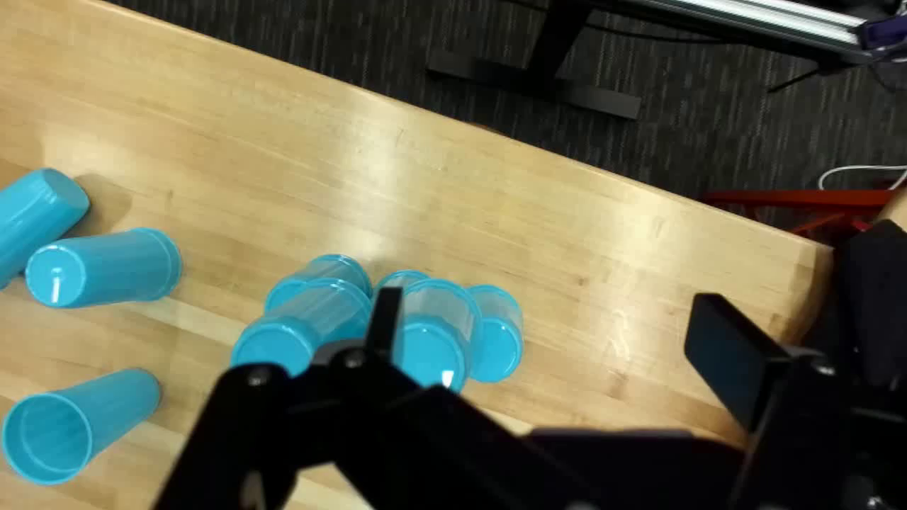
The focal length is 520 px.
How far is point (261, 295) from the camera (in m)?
0.53
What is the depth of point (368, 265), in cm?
52.0
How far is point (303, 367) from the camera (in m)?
0.28
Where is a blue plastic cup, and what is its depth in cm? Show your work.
Position in the image: (111, 268)
Edge pixels: (100, 236), (106, 302)
Apparent span = √((106 − 100)² + (302 − 236)²) = 66 px
True span ≈ 6.0 cm
Depth = focal length × true span / apparent span = 520 × 6.0 / 66 = 47.3 cm
